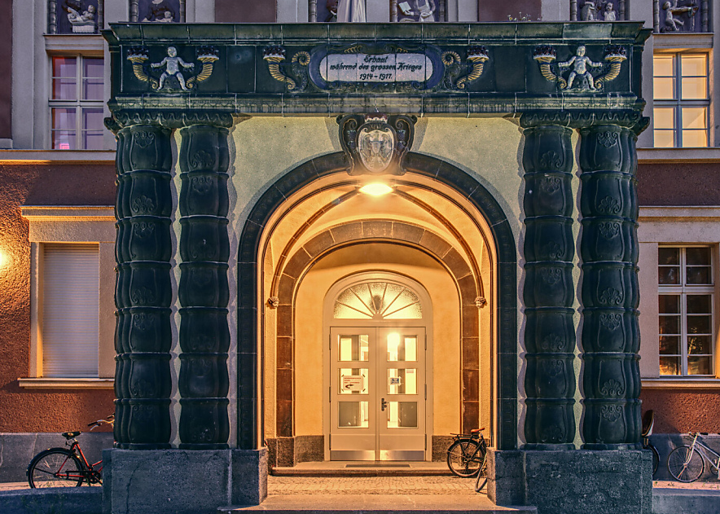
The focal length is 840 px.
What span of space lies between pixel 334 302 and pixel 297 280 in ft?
2.73

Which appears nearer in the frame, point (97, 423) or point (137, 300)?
point (137, 300)

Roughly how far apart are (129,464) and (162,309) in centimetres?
183

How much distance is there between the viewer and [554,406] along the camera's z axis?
32.3 ft

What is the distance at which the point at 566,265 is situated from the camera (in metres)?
10.0

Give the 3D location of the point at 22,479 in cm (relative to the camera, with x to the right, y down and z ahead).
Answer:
(-486, 320, 1218)

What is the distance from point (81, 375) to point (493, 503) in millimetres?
6447

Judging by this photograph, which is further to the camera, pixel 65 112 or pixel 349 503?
pixel 65 112

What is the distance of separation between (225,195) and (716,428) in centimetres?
777

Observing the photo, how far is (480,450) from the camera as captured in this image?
12151 millimetres

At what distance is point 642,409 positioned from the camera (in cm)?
1225

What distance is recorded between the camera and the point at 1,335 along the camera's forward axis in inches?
490

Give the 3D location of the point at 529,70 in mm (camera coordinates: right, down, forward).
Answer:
(2060, -2274, 10150)

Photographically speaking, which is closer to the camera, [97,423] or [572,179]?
[572,179]

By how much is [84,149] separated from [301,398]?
5.23 meters

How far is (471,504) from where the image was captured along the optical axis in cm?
991

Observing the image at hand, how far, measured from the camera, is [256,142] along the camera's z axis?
1037cm

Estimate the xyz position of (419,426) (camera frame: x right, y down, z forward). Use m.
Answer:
(0.99, 2.84, 14.00)

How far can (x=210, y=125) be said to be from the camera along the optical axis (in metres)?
10.2

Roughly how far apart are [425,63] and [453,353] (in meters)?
5.58

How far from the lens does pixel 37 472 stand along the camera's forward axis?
11675 millimetres
